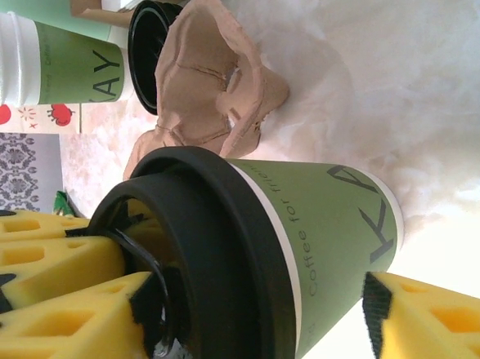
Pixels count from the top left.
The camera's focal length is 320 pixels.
From the current fingertip position, the brown pulp cup carrier is reached by moving 1 inch left, 1 inch up and 7 inches forward.
